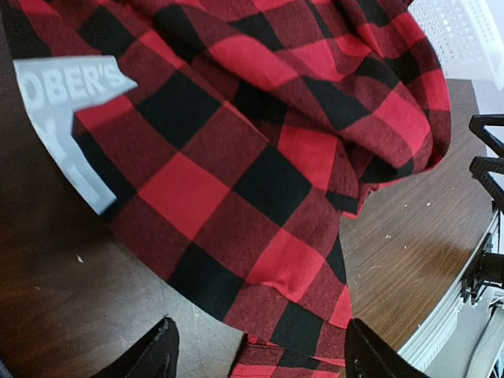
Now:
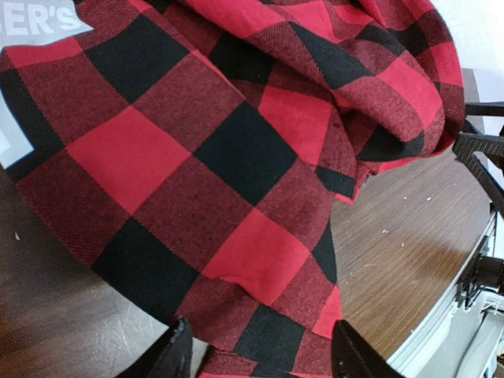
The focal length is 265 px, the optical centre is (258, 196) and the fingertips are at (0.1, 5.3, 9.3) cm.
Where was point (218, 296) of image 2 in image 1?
[258, 297]
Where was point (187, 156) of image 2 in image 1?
[228, 191]
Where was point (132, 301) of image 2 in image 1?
[197, 304]
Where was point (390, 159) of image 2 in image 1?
[387, 180]
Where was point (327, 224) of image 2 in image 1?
[337, 236]
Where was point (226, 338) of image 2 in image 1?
[264, 330]
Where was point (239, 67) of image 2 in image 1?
[259, 108]
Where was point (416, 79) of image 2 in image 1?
[408, 109]
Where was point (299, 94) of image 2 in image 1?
[310, 131]
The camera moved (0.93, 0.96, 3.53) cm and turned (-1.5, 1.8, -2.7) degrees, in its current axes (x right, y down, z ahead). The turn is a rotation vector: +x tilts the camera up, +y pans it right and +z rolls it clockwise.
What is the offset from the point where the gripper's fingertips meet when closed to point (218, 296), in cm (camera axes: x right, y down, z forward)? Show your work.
In image 1: (258, 297)
Lens distortion: too large to triangulate
Estimated depth ≈ 10.2 cm
Right of the camera ≈ -1.6 cm
Down from the camera ≈ 4.1 cm
From the fingertips = (right, down, depth) − fingertips = (-1.6, 4.1, 10.2) − (0.1, 5.3, 9.3) = (-1.7, -1.2, 0.9) cm
Between the fingers? maybe
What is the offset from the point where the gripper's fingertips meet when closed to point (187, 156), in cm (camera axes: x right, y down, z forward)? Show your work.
In image 1: (228, 191)
Lens distortion: small
Corrected for the turn = (228, 191) rotated by (1.5, -1.8, 2.7) degrees = (220, 182)
Shift in x = 220 − 187 = 33 px
Pixels from centre = 220 − 258 = -38 px
Depth = (focal length × move right − pixels from centre × move ahead) / shift = (265 × 0.93 − (-38) × 3.53) / 33 = (246.45 − (-134.14)) / 33 = 380.59 / 33 = 11.5 cm
Right of the camera = (x − centre x) × depth / focal length = (187 − 258) × 11.5 / 265 = -3.1 cm
Down from the camera = (y − centre y) × depth / focal length = (156 − 196) × 11.5 / 265 = -1.7 cm
From the fingertips = (right, down, depth) − fingertips = (-3.1, -1.7, 11.5) − (0.1, 5.3, 9.3) = (-3.2, -7.0, 2.2) cm
Between the fingers? no
